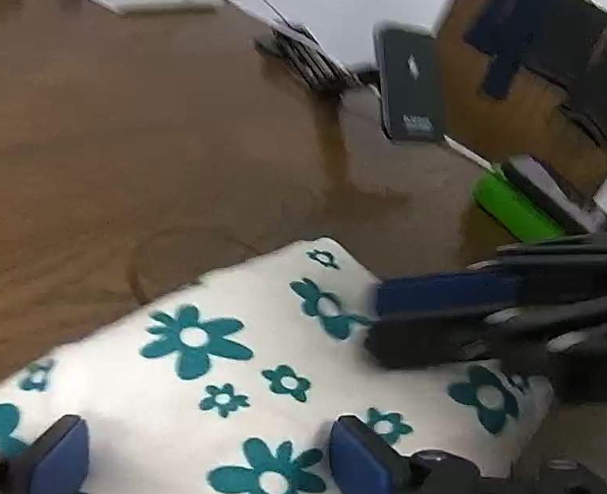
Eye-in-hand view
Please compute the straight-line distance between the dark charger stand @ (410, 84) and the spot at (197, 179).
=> It comes to 18.5 cm.
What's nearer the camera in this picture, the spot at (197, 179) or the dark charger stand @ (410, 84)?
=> Pretty sure it's the spot at (197, 179).
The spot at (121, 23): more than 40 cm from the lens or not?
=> Yes
